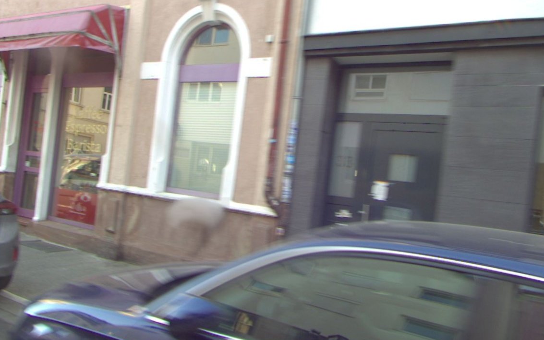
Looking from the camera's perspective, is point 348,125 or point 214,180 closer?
point 348,125

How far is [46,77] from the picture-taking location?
362 inches

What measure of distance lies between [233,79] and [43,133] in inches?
210

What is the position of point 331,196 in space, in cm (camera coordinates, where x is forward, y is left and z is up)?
(585, -73, -31)

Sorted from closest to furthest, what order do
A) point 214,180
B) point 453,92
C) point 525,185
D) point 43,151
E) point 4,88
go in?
point 525,185
point 453,92
point 214,180
point 43,151
point 4,88

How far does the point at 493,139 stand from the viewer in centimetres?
471

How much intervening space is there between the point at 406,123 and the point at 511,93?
3.70 feet

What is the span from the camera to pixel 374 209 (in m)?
5.58

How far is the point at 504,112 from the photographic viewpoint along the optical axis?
4.69 m

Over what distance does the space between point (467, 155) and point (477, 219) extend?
2.02ft

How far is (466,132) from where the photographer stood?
4.81 metres

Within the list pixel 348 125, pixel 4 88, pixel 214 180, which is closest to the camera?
pixel 348 125

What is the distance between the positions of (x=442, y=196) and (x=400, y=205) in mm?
588

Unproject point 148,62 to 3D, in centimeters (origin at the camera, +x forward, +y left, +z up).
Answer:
(740, 191, 159)

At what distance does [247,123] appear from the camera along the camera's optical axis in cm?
633

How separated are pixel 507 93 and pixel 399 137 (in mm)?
1222

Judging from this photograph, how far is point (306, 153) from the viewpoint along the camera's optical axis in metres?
5.75

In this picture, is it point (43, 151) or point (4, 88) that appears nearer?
point (43, 151)

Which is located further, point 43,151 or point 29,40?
point 43,151

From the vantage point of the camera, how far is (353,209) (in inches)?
224

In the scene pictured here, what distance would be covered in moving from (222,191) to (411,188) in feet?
8.78

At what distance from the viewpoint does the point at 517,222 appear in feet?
14.9

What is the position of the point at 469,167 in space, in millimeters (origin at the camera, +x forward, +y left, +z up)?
(4788, -1987, 20)
